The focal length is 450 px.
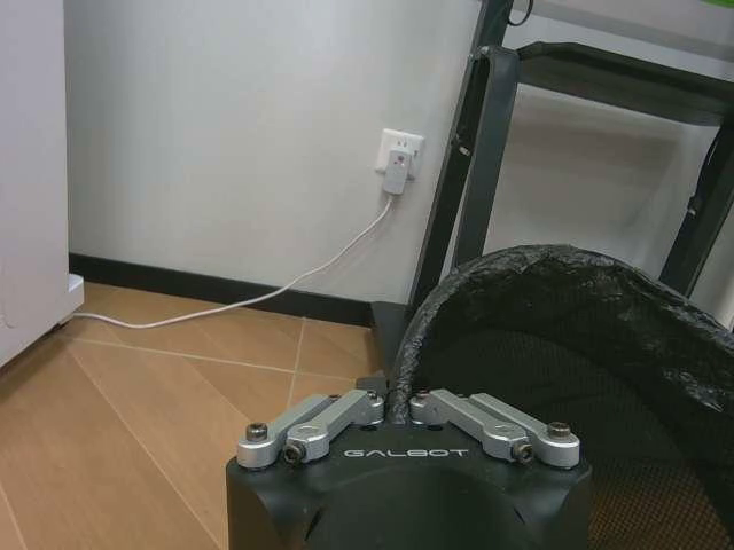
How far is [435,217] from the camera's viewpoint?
0.820 metres

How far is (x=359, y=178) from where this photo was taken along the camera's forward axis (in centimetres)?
92.7

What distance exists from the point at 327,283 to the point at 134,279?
41.2 cm

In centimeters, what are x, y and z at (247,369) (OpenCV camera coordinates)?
(-20.8, 15.5, 78.5)

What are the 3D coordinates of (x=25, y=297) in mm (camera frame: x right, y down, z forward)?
(-460, 23, 605)

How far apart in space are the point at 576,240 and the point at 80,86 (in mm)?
1046

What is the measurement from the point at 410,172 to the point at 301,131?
231 millimetres

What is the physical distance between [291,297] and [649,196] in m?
0.807

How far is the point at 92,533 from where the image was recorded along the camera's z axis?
1.501 ft

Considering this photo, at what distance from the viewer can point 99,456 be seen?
54.9 cm

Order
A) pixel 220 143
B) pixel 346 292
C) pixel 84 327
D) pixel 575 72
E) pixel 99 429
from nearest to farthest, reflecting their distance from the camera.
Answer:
1. pixel 99 429
2. pixel 575 72
3. pixel 84 327
4. pixel 220 143
5. pixel 346 292

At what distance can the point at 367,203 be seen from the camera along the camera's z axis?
37.21 inches

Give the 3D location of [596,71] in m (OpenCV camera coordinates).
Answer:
(0.316, -0.287, 0.615)

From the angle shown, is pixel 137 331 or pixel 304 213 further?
pixel 304 213

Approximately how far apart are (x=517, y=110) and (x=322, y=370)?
0.633m

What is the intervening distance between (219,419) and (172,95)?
2.006 ft

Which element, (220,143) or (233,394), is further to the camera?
(220,143)

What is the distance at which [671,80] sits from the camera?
600 mm

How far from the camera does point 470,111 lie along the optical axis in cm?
75.2

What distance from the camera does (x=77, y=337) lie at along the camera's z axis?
0.770 metres

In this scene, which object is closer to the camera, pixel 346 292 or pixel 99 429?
pixel 99 429

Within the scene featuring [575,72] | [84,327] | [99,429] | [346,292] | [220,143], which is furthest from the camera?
[346,292]

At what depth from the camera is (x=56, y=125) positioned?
2.019ft
